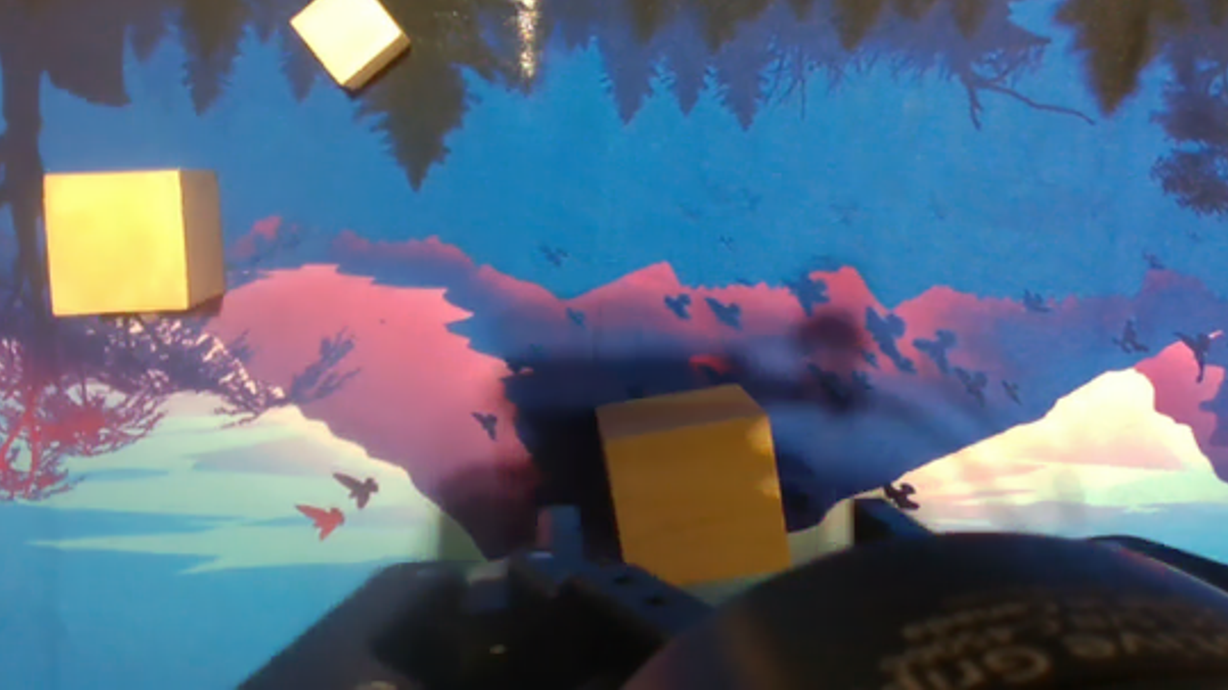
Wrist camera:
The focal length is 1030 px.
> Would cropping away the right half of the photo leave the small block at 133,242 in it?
yes
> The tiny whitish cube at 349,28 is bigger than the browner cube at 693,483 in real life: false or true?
false
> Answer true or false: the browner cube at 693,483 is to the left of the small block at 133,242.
false
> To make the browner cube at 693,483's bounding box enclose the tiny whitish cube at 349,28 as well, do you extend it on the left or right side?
left
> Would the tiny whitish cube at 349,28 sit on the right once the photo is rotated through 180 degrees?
yes
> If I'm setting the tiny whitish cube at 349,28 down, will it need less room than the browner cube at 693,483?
yes
